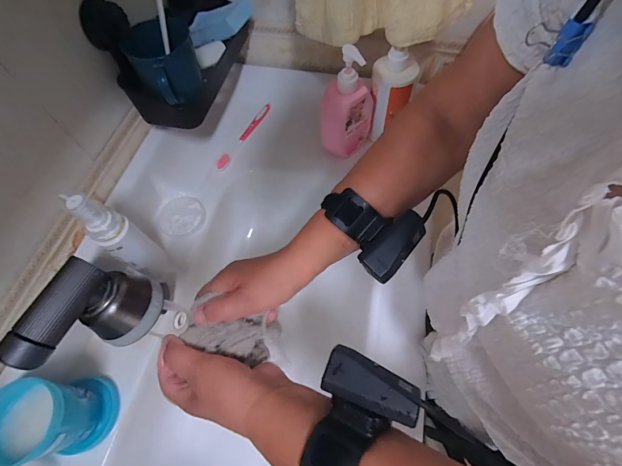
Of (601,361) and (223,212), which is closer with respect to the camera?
(601,361)

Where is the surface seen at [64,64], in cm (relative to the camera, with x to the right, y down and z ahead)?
(-29.6, -20.2, 38.4)

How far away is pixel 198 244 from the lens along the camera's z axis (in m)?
0.527

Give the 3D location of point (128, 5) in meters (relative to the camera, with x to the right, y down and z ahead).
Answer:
(-0.315, -0.393, 0.552)

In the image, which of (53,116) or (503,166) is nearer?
(503,166)

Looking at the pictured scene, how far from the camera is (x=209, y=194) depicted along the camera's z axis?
56.1 centimetres

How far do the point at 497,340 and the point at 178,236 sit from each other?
453mm

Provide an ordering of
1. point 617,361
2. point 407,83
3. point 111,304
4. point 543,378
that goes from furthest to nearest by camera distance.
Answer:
point 407,83
point 111,304
point 543,378
point 617,361

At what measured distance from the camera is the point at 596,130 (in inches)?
5.45

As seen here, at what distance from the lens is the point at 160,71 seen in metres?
0.399

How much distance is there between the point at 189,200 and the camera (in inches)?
21.54

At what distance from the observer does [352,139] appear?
537mm

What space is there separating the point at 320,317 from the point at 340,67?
1.518 feet

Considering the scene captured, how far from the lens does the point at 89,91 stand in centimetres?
41.7

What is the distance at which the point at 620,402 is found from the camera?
0.126 m

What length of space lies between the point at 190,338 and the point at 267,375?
80mm

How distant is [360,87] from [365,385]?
40.5cm

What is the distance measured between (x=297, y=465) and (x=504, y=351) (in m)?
0.155

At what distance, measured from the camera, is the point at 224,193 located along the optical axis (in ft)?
1.873

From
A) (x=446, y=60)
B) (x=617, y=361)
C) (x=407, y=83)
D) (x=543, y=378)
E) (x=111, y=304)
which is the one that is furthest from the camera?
(x=446, y=60)

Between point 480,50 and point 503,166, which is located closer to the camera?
point 503,166

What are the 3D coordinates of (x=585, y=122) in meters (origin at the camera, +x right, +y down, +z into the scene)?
(0.120, -0.049, 0.140)

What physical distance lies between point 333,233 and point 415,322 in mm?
184
